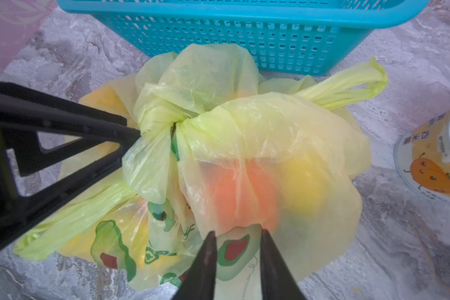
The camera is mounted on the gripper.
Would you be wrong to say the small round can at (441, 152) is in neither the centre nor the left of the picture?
no
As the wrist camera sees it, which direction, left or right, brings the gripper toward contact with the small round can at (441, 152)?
right
